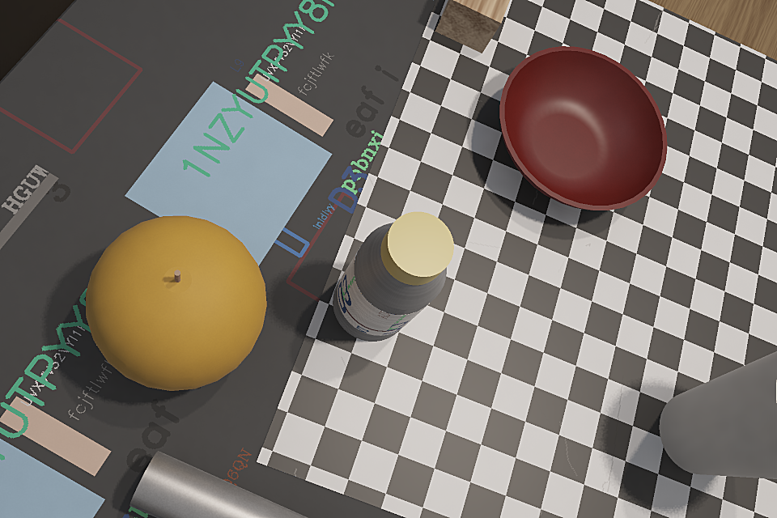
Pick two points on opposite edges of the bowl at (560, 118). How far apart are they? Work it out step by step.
Actual size ~ 10.8 cm
Edge pixels: (502, 89), (662, 169)
Apparent size = sqrt((662 - 502)**2 + (169 - 89)**2) = 179 px
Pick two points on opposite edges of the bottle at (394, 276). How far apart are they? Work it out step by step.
Actual size ~ 4.1 cm
Edge pixels: (362, 244), (424, 307)
Apparent size = sqrt((424 - 362)**2 + (307 - 244)**2) = 88 px
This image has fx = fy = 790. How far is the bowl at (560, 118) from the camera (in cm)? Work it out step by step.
Depth = focal length * actual size / apparent size = 790 * 10.8 / 179 = 47.7 cm
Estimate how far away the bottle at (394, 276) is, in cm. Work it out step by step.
Depth = focal length * actual size / apparent size = 790 * 4.1 / 88 = 36.8 cm
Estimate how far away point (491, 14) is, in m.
0.473
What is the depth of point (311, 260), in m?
0.434
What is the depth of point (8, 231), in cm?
40.1
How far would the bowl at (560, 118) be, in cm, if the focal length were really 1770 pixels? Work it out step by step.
Depth = focal length * actual size / apparent size = 1770 * 10.8 / 179 = 106.8 cm
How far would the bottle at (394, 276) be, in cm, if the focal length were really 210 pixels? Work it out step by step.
Depth = focal length * actual size / apparent size = 210 * 4.1 / 88 = 9.8 cm
